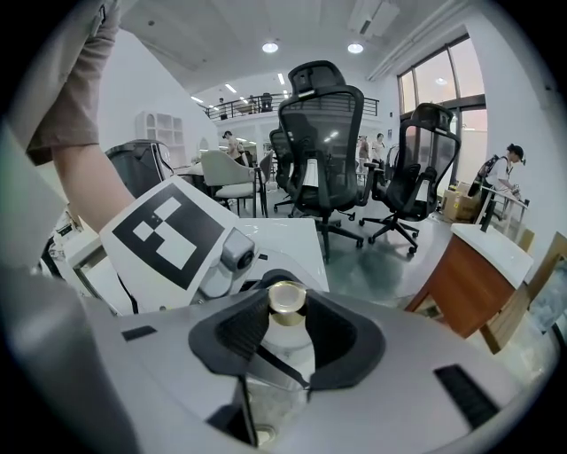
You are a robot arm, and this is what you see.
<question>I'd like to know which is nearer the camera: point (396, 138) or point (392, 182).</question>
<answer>point (392, 182)</answer>
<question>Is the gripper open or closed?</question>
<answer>Mostly closed</answer>
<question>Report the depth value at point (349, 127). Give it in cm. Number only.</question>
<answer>53.1</answer>
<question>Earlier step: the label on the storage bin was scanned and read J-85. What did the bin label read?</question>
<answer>The bin label read J-85.</answer>
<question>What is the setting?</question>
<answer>It is a bright, open indoor workspace with office chairs and desks.</answer>
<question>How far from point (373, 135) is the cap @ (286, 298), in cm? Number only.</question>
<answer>720.1</answer>
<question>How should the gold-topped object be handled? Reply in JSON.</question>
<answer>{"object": "gold-topped object", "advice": "hold it gently and keep it upright"}</answer>
